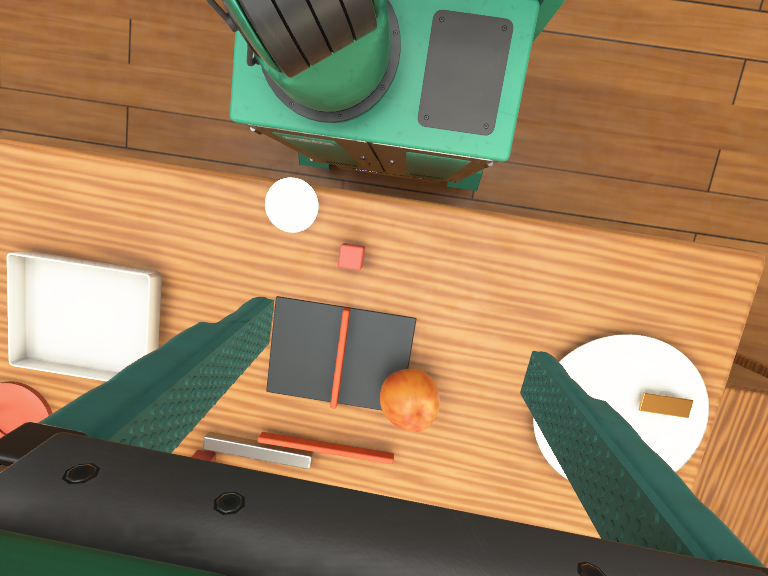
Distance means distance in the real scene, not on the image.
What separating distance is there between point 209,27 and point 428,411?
1.356 metres

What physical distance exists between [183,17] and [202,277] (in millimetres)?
1101

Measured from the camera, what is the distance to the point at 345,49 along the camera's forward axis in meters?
0.444

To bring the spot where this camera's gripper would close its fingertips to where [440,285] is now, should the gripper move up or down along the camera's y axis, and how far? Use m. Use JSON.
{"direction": "up", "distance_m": 0.033}

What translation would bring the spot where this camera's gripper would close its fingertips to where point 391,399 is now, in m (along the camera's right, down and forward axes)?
(0.003, 0.126, 0.369)

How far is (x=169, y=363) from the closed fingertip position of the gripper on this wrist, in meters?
0.110

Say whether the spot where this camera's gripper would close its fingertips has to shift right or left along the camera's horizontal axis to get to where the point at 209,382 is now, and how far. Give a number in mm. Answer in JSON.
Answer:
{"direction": "left", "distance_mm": 67}

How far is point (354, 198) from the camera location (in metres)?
0.608

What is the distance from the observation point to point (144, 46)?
4.274 feet

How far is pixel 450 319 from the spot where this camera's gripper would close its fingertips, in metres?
0.437

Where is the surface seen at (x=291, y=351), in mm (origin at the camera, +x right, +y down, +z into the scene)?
(-146, 100, 649)

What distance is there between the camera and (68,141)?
1367 millimetres

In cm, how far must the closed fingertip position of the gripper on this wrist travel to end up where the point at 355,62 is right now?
38.2

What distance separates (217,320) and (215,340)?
545 mm

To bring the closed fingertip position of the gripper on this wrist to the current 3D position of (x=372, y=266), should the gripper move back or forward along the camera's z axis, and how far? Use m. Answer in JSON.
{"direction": "forward", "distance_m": 0.417}

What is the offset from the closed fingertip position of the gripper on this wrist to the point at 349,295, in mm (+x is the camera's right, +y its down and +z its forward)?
(-60, -18, 427)

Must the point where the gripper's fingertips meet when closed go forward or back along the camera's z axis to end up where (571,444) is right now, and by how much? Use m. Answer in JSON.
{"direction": "back", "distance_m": 0.058}

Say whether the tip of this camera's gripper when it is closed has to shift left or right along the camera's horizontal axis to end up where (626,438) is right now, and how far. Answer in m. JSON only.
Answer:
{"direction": "right", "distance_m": 0.071}

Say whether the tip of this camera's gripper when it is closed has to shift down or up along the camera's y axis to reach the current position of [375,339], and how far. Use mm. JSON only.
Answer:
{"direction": "down", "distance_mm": 50}

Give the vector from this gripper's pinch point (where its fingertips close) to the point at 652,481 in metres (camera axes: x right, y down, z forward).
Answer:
(0.065, 0.023, -0.095)
